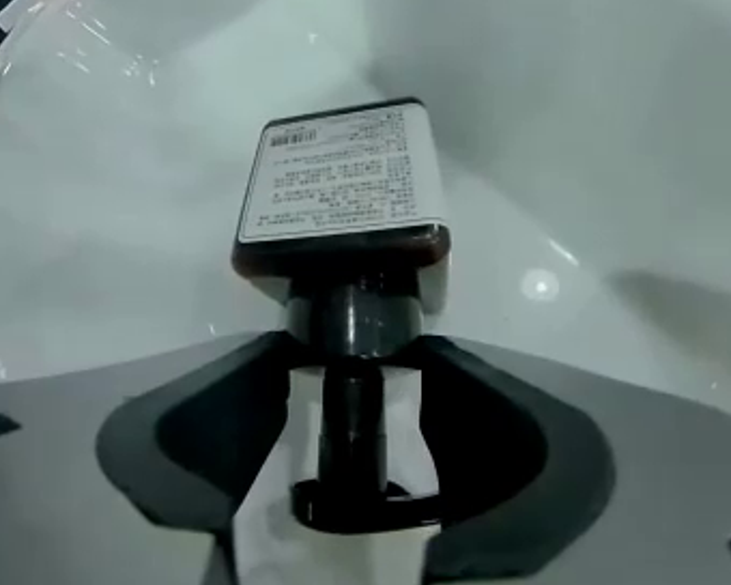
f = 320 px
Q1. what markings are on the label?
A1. It has rows of small dark print, a barcode in one corner and a thin border line.

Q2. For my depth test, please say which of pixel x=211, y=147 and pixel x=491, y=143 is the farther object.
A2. Pixel x=211, y=147

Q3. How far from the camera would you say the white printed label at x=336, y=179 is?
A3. 0.089 metres

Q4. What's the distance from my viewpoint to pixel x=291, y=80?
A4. 0.206 metres

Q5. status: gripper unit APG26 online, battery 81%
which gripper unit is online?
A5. APG26

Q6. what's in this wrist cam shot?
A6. A dark pump bottle with a white printed label sits between two dark gripper fingers, against a glossy white, basin-like surface.

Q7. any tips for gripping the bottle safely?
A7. Hold it firmly around the collar or body and avoid pressing the pump.

